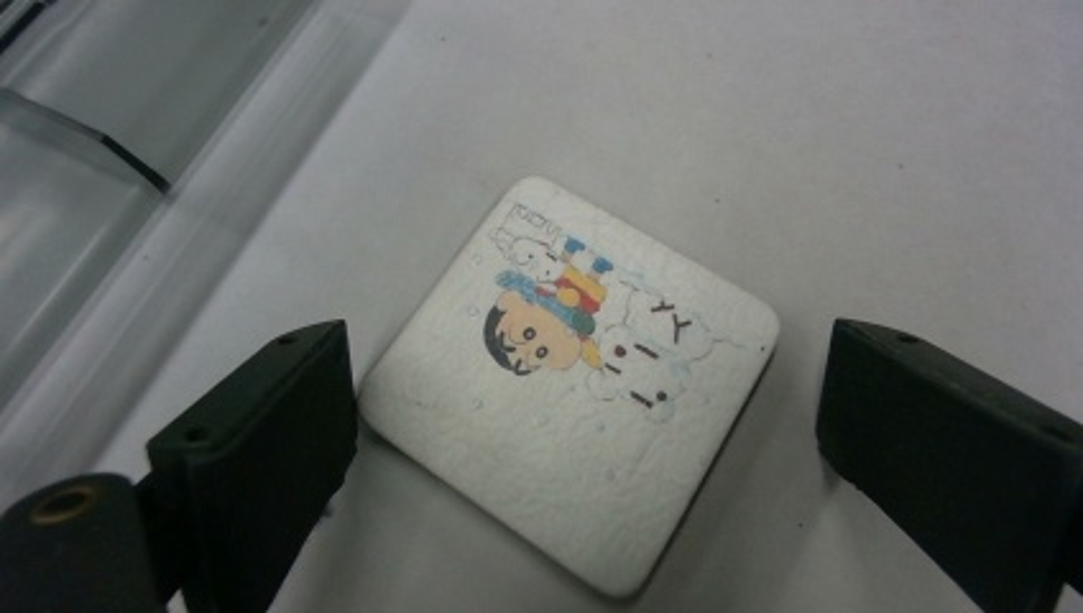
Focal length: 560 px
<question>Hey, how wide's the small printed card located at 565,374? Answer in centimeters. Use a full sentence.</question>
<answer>Side to side, the width of the small printed card located at 565,374 is about 6 cm.</answer>
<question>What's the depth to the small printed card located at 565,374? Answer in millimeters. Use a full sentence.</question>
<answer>Along the camera's viewing axis, the small printed card located at 565,374 is 105 mm out.</answer>
